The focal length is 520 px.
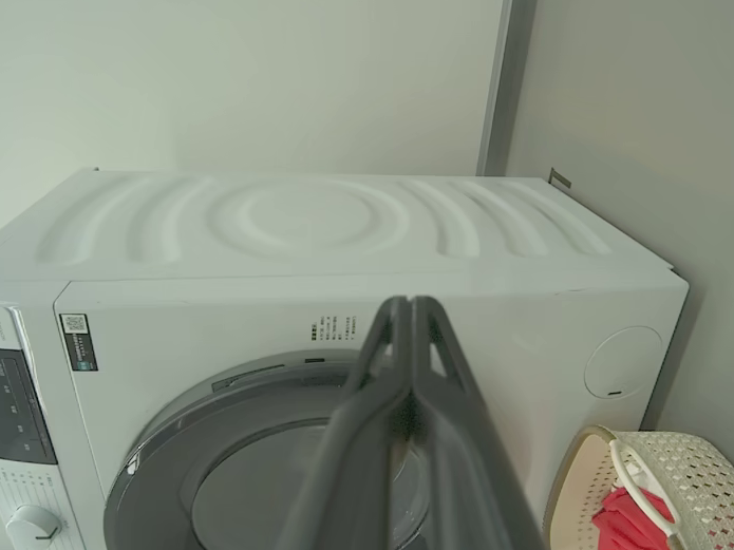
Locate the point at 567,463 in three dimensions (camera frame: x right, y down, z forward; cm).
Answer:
(23.8, 22.5, 59.3)

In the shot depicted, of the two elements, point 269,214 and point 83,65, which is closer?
point 269,214

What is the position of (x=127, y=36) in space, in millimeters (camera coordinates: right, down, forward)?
(-380, -378, 854)

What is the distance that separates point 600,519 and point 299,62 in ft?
2.73

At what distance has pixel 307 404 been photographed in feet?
1.73

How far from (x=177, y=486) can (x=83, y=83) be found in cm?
68.0

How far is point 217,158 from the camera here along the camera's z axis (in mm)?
968

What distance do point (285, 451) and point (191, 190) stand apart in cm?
38.9

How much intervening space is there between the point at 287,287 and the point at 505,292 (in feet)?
0.71

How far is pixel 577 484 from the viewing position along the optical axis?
59.8cm

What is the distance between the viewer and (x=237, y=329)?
0.52m

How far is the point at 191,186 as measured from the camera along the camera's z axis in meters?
0.76

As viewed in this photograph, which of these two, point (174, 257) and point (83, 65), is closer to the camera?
point (174, 257)

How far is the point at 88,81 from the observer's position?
2.874ft

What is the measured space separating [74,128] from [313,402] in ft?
2.28

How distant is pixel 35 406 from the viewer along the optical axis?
0.53 m

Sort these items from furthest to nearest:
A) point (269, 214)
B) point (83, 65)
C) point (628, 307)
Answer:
1. point (83, 65)
2. point (269, 214)
3. point (628, 307)

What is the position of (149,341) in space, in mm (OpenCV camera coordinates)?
(-211, 65, 508)

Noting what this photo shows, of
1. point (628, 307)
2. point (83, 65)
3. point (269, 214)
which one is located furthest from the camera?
point (83, 65)

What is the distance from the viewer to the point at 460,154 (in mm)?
1029

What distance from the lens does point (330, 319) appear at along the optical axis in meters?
0.52

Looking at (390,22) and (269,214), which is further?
(390,22)

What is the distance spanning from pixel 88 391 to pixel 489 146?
32.00 inches
